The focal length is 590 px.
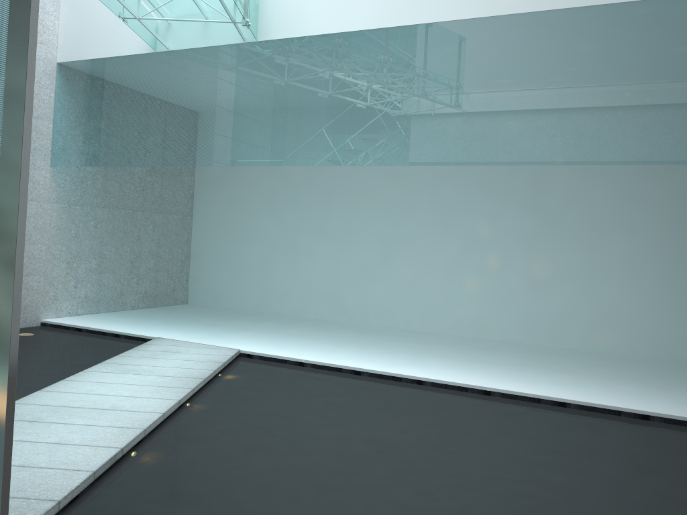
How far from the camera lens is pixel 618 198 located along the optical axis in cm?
598

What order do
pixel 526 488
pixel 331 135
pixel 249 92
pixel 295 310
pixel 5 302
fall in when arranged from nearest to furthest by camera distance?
pixel 5 302, pixel 526 488, pixel 331 135, pixel 249 92, pixel 295 310

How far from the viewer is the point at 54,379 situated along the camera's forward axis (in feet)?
13.1

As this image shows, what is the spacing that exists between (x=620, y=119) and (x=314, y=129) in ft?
7.41

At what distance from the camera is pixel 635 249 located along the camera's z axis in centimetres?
590

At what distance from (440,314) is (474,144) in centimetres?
286

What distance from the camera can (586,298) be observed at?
607cm

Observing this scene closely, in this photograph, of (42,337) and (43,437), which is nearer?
(43,437)

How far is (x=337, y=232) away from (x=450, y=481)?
482cm

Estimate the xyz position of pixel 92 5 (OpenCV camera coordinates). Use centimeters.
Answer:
(-250, -231, 593)

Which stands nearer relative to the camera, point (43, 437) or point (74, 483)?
point (74, 483)

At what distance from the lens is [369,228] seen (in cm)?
709

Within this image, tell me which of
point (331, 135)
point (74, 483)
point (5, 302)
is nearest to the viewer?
point (5, 302)

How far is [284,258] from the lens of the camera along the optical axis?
7.56 metres

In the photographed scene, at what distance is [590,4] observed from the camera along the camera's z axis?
4.00 m

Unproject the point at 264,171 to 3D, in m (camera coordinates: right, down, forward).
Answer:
(-1.02, -0.85, 7.73)

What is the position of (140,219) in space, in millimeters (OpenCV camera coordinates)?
(-2490, -212, 7295)

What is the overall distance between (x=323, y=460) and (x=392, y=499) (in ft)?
1.59

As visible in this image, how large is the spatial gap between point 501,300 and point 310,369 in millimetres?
2622

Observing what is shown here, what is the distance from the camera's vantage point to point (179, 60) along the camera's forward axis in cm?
545

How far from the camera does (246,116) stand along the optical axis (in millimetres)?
5126

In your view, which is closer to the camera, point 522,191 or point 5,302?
point 5,302

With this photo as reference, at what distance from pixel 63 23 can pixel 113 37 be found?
731mm
